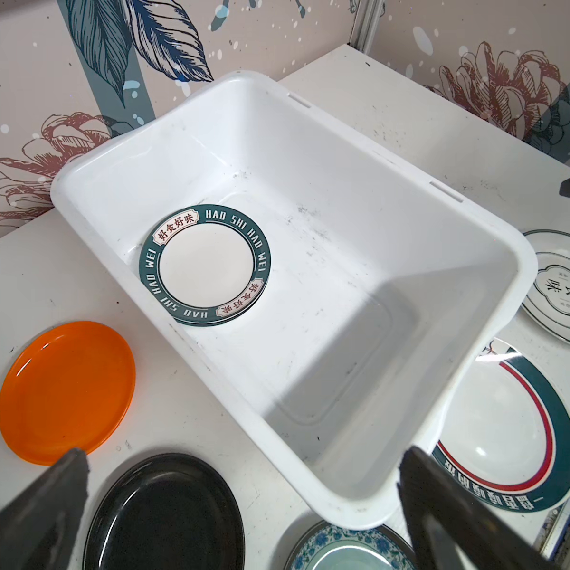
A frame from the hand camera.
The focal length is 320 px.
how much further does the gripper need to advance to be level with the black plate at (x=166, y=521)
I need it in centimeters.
About 12.5 cm along the axis.

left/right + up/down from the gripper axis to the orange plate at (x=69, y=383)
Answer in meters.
Move 0.203 m to the left and 0.188 m down.

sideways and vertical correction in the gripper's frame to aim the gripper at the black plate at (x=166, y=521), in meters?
The sideways and vertical offset from the gripper's axis to the black plate at (x=166, y=521) is 0.073 m to the left and 0.261 m down.

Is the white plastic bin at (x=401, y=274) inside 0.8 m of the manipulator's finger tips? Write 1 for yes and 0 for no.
1

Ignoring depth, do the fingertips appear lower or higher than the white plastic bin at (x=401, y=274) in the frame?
The fingertips are lower in the frame.

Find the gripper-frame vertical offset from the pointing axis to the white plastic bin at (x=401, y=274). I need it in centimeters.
It's 10.2 cm down.

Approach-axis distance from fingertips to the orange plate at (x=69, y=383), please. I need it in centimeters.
23.1 cm forward.

